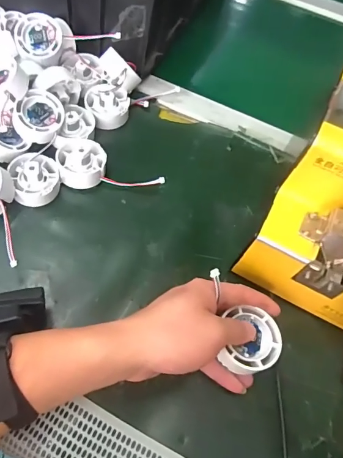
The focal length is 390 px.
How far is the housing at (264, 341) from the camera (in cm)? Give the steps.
Edge pixels: (248, 305), (248, 374)
True size ≈ 5.9 cm
Size in the image = 374 - 305 = 69 px
Distance = focal length · true size / size in the image = 390 · 5.9 / 69 = 33.3 cm
